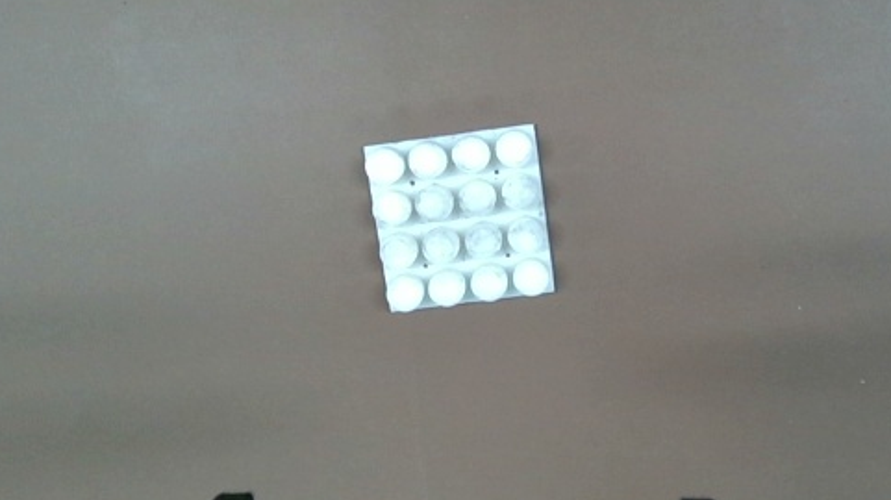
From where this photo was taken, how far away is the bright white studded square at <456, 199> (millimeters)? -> 532
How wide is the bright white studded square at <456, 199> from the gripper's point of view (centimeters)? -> 12.4
